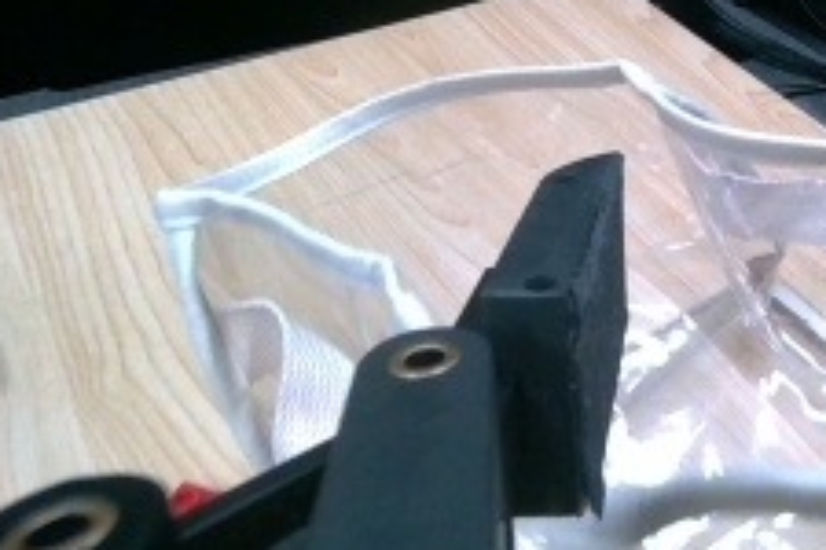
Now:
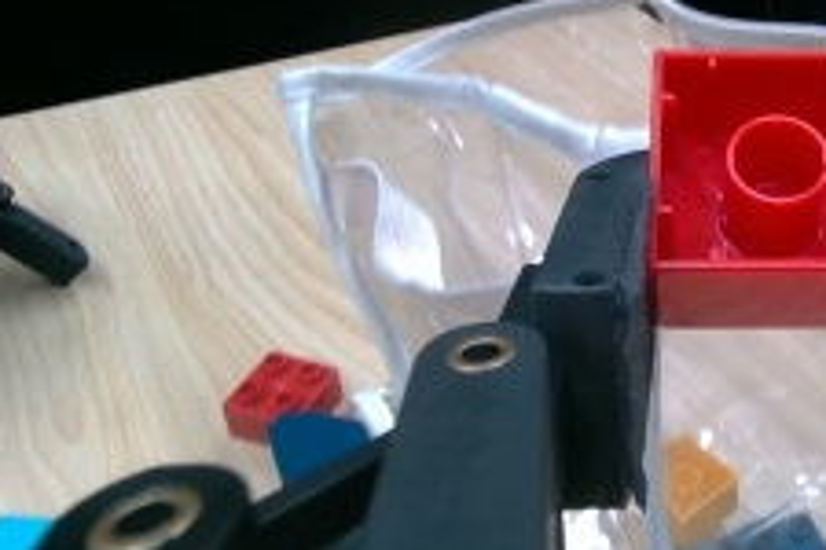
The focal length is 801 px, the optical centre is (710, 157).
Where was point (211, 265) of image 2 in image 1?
[127, 346]
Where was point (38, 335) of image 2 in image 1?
out of view
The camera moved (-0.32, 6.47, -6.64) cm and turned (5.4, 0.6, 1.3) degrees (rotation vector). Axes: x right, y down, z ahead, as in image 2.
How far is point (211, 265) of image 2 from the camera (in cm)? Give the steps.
Match in image 1: (127, 346)
Lens distortion: small
With the camera's turn undone = (127, 346) rotated by (-5.4, -0.6, -1.3) degrees = (103, 444)
Parallax in y = 444 − 265 = 179 px
Pixels from centre = 444 − 157 = 287 px
Depth = (focal length × move down − pixels from centre × move ahead) ÷ parallax = (801 × 6.47 − 287 × (-6.64)) ÷ 179 = (5182.47 − (-1905.68)) ÷ 179 = 7088.15 ÷ 179 = 39.6 cm
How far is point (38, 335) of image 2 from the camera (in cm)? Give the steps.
Match in image 1: out of view, so can't triangulate
Estimated depth ≈ 35.0 cm
